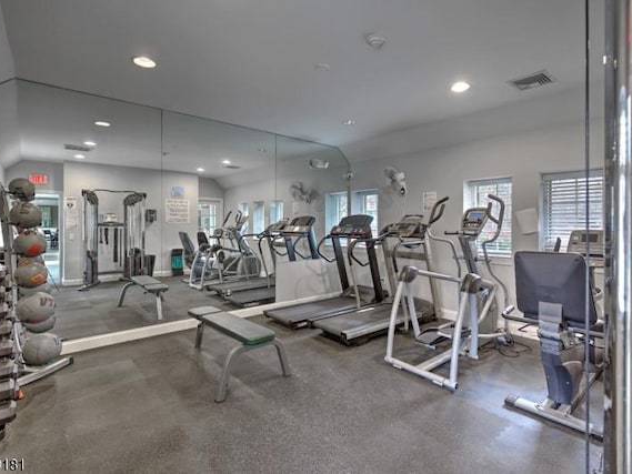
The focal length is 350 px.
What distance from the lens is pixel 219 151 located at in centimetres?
556

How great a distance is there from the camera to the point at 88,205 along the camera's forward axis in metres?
5.02

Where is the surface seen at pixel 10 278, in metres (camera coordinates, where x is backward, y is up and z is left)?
(-2.95, -0.34, 2.56)

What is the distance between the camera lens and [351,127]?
5.04 meters

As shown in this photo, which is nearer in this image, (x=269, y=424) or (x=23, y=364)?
(x=269, y=424)

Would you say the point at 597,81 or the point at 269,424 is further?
the point at 269,424

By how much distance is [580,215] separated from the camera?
389 centimetres

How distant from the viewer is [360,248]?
6.19 m

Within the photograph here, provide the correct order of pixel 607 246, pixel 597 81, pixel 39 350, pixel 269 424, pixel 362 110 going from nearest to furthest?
pixel 607 246
pixel 597 81
pixel 269 424
pixel 39 350
pixel 362 110

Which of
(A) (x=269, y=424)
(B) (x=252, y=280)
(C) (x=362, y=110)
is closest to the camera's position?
(A) (x=269, y=424)

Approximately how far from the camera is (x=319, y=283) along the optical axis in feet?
19.6

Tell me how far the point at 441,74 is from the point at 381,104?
3.05 feet

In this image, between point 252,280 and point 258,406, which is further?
point 252,280

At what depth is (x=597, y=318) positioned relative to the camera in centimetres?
222

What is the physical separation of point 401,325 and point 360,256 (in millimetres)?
1944

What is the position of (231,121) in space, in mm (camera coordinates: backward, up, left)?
(-4822, 1597, 1166)

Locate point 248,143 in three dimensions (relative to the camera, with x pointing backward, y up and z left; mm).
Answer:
(-5505, 1474, 1069)

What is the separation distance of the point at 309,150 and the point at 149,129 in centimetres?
260

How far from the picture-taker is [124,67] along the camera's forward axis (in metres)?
3.16

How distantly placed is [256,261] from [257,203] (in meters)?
1.33

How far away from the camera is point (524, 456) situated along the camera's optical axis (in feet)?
6.64

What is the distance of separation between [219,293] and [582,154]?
17.3ft

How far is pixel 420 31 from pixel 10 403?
374cm
